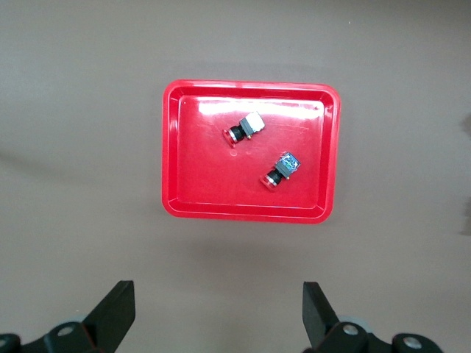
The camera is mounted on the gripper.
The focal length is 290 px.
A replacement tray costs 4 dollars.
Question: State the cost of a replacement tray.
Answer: 4 dollars

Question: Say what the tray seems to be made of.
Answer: Shiny plastic

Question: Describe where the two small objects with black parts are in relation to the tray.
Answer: The two small objects are inside the red tray, near each other.

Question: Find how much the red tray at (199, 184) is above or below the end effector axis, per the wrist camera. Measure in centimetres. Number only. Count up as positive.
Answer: +1.7

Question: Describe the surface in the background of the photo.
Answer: It is a plain, smooth grey surface.

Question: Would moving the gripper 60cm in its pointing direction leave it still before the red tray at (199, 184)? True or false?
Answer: False

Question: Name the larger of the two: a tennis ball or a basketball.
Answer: A basketball

